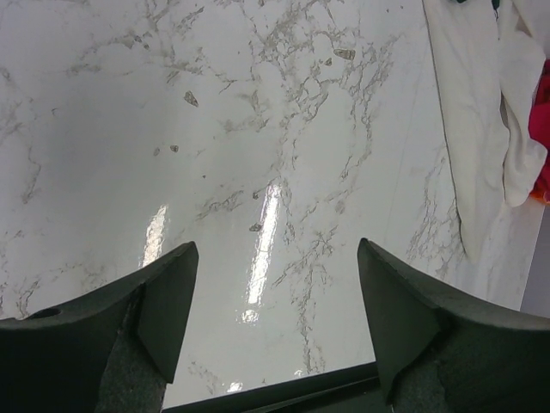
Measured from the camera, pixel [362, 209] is 33 centimeters away.
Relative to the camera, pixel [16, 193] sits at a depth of 17 centimeters.
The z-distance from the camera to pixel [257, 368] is 29 centimeters.
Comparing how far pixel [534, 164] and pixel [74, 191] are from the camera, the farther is pixel [534, 164].
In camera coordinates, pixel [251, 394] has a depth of 29 centimeters.
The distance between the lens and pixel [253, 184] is 26 centimeters.
